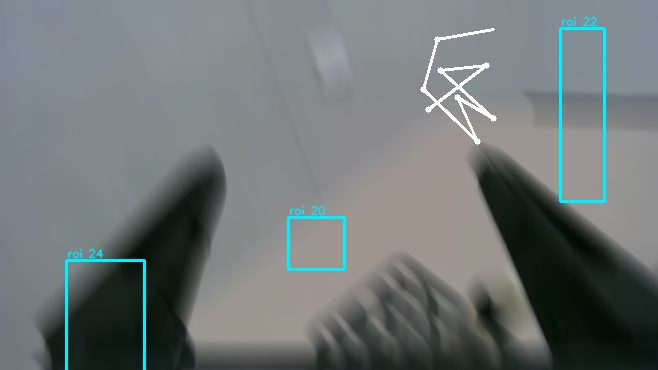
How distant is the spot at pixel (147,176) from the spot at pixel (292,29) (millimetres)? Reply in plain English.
Roughly 383 mm.

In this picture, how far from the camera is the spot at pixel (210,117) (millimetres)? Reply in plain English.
The spot at pixel (210,117) sits about 584 mm away.

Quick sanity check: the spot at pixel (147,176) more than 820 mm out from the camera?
no

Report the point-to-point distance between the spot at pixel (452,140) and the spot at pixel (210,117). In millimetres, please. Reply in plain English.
Estimated: 671 mm.

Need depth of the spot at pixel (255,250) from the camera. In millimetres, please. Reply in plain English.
Close to 699 mm.

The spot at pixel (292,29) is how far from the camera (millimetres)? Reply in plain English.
Close to 649 mm.

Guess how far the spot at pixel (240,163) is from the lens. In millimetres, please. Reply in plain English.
Close to 637 mm.

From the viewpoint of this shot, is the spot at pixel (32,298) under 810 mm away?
yes

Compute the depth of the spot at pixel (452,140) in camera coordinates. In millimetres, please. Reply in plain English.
I'd estimate 947 mm.

